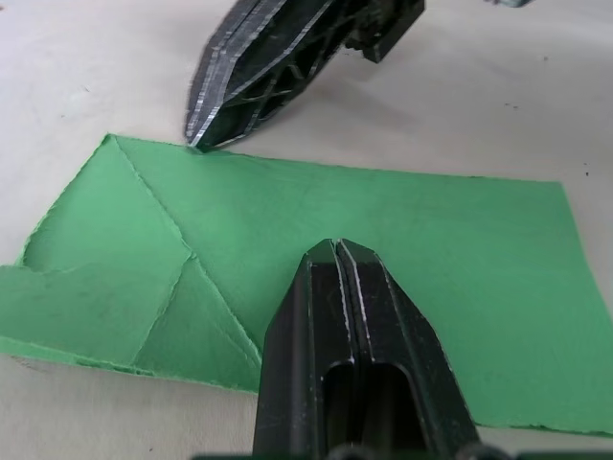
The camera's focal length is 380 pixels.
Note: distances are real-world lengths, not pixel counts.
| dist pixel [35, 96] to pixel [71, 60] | 22 mm |
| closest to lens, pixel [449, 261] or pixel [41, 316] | pixel [41, 316] |
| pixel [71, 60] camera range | 141 mm |
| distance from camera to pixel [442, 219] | 112 mm |
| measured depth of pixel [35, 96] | 129 mm |
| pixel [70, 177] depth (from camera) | 109 mm |
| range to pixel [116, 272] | 92 mm |
